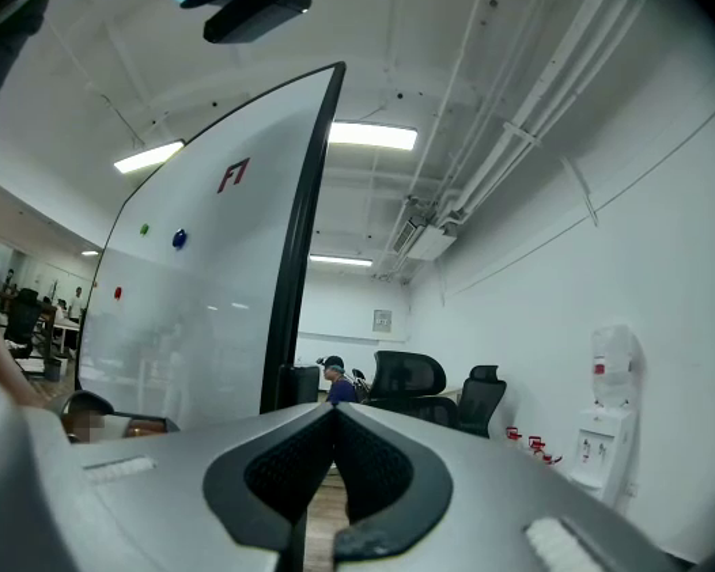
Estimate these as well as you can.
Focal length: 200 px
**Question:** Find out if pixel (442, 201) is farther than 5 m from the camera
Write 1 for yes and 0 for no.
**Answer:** 0

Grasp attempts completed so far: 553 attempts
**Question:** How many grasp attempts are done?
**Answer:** So far, 553 grasp attempts have been completed.

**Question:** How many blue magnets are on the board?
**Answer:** Just one

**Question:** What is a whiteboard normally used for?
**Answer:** It is used for writing and drawing things that can be wiped off.

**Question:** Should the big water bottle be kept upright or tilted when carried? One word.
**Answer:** Upright

